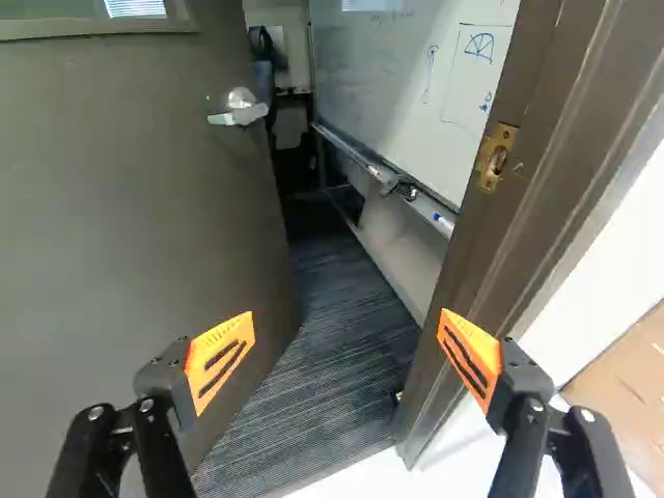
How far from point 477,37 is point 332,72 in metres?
1.087

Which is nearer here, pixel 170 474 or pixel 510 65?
pixel 170 474

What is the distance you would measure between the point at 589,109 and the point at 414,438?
80.1 centimetres

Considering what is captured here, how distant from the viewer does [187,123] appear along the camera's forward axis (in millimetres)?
510

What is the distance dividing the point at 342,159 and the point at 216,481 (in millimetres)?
2373

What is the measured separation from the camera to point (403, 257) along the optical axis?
1.364 metres

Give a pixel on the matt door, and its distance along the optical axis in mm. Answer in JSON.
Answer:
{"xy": [115, 196], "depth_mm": 439}

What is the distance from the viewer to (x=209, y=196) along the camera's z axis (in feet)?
1.980

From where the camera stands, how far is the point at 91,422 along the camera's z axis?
0.312 ft

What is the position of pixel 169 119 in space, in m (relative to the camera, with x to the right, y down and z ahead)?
(-0.336, -0.274, 0.478)

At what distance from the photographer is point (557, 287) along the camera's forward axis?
0.273 meters

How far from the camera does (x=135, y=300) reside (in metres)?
0.523

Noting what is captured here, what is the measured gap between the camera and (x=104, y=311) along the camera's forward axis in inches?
18.80

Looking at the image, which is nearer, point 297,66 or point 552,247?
point 552,247

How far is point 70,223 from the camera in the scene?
15.56 inches

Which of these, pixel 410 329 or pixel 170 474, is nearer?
pixel 170 474

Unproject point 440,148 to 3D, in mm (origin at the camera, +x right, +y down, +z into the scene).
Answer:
(314, -353, 783)

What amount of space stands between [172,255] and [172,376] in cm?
55.2
